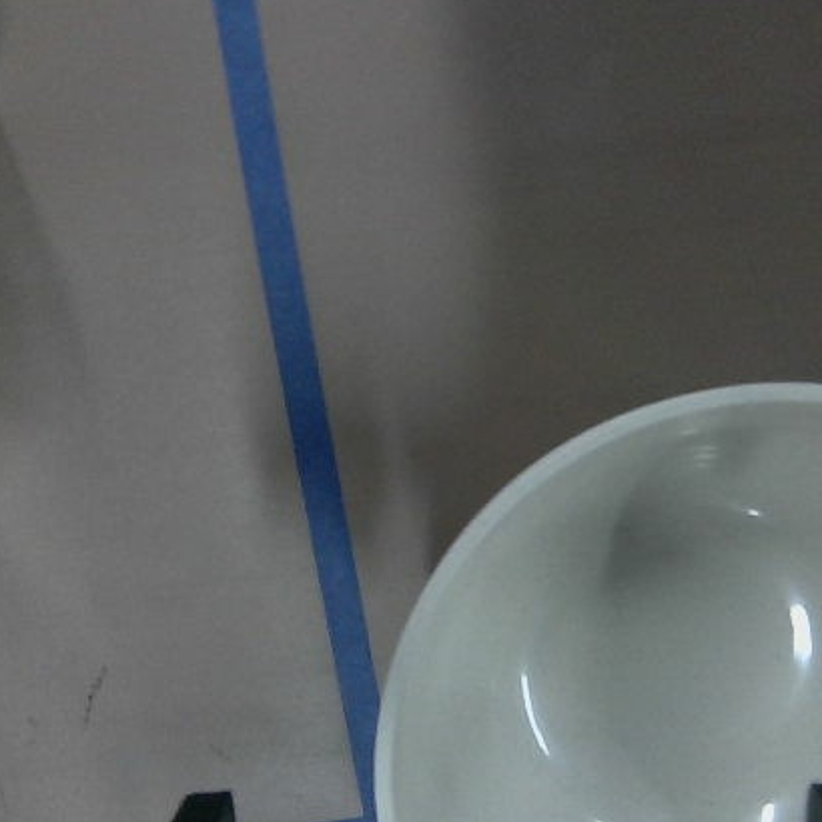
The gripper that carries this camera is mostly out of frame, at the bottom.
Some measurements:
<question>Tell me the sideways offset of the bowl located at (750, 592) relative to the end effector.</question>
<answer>6.7cm right</answer>
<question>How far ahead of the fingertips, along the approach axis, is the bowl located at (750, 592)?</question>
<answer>Approximately 8.6cm</answer>
